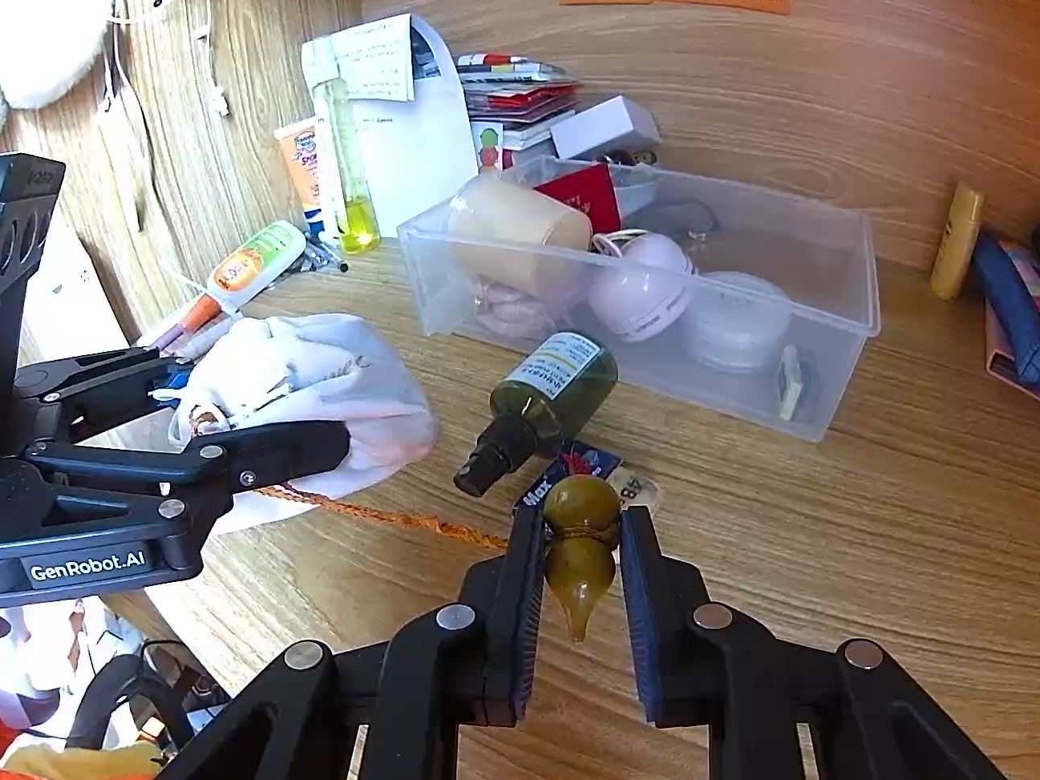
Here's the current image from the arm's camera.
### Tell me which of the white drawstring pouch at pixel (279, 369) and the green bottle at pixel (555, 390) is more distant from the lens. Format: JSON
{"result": "green bottle"}

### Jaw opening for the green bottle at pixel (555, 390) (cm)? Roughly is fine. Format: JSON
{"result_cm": 4}

